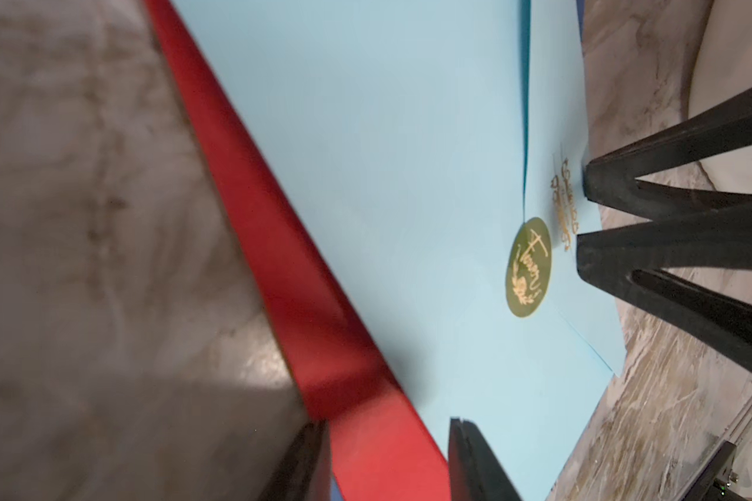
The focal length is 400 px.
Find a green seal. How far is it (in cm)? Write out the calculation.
Position in the image: (529, 259)
Endpoints: (522, 317), (536, 217)
Apparent size = √((536 − 522)² + (317 − 217)²) = 101 px
True size ≈ 3.3 cm
Distance from the camera = focal length × true size / apparent size = 400 × 3.3 / 101 = 13.1 cm
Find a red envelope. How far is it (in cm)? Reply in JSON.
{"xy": [388, 462], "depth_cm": 11.1}
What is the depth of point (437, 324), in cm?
11.2
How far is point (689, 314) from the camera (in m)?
0.107
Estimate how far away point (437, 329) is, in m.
0.112
